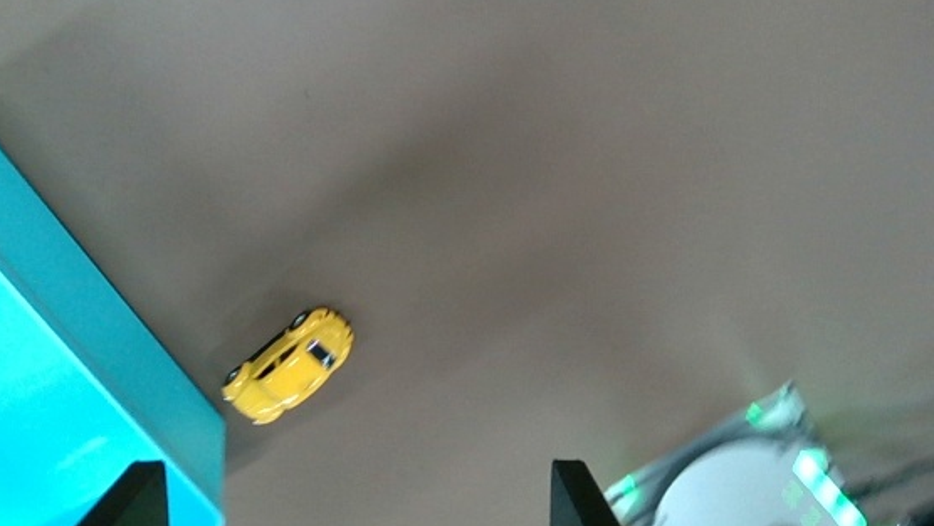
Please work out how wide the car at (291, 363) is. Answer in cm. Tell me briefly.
The width across the car at (291, 363) works out to 4.8 centimetres.
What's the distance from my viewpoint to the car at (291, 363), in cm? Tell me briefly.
Seen from the camera, the car at (291, 363) lies at a depth of 46.9 centimetres.
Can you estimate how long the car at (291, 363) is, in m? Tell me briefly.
The overall length of the car at (291, 363) works out to 0.106 metres.
